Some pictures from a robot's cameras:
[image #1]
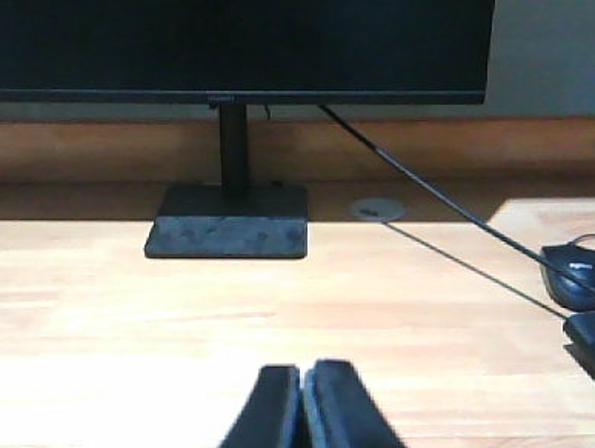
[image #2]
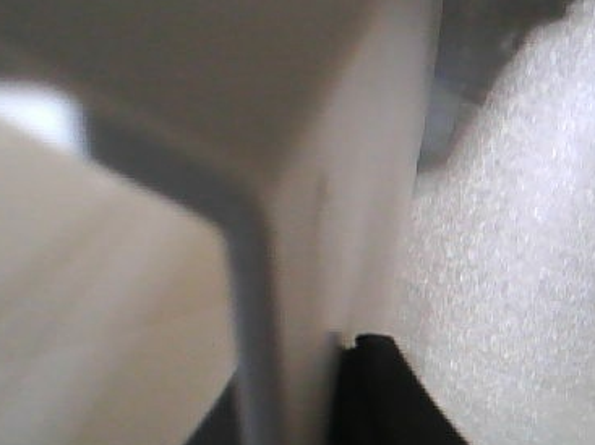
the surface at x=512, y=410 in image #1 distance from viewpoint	59.5 cm
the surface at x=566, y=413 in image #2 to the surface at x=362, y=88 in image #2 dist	62.7 cm
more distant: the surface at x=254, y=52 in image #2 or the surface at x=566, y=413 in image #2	the surface at x=566, y=413 in image #2
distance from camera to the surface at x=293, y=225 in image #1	86.4 cm
